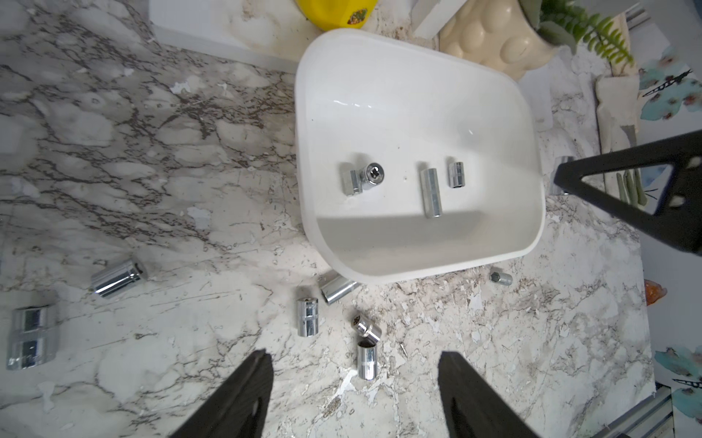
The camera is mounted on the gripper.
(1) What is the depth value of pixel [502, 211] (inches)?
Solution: 11.1 in
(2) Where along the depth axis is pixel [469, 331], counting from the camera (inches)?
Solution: 11.2 in
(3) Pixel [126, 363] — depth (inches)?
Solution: 6.2 in
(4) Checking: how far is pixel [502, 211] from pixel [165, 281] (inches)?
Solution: 12.8 in
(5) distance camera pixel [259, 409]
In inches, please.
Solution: 3.4 in
